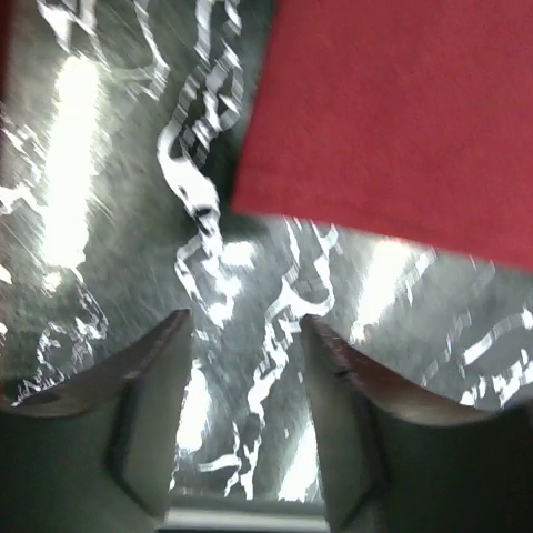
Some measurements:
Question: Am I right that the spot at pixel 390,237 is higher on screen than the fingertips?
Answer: yes

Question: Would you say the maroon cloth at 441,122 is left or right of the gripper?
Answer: right

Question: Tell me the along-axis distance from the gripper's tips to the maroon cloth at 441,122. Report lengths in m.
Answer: 0.082 m

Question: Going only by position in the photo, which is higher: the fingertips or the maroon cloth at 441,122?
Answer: the maroon cloth at 441,122

